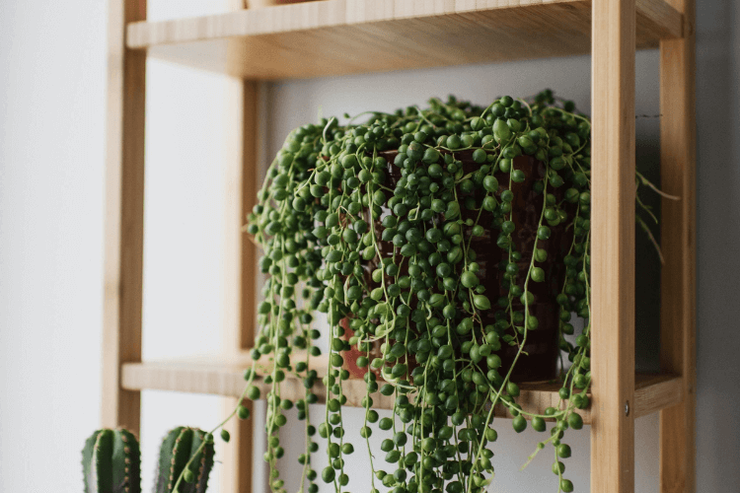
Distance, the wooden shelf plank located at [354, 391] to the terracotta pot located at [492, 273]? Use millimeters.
Approximately 106 mm.
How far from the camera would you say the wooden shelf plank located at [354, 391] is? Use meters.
The camera is 0.739 m from the wooden shelf plank located at [354, 391].
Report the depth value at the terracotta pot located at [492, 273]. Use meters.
0.717 m or so.
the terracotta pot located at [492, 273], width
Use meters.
0.132 m, roughly.
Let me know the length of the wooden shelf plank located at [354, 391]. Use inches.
I'd guess 13.5 in.
